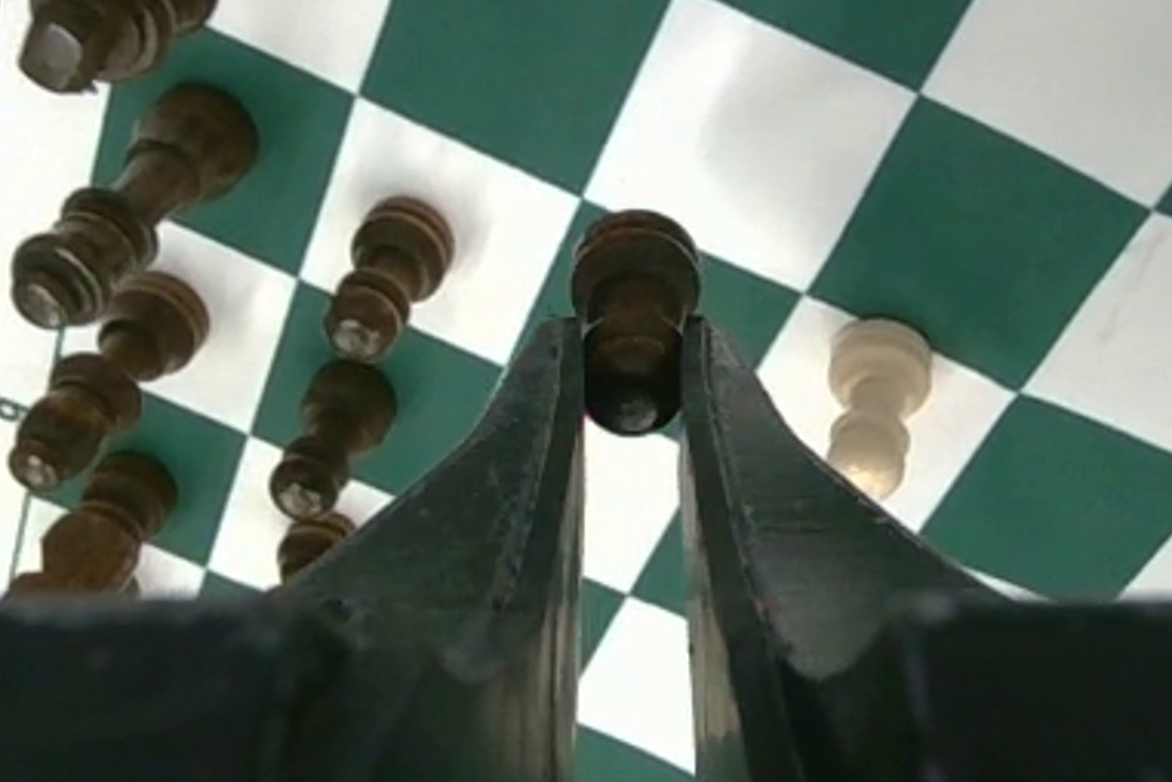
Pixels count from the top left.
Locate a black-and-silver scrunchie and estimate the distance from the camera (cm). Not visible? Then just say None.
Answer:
None
How wide is the dark pawn at x=635, y=309 from the gripper's point of view? Measure in cm. Not visible? Then just say None.
Answer:
Approximately 1.1 centimeters.
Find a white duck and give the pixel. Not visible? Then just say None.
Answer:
None
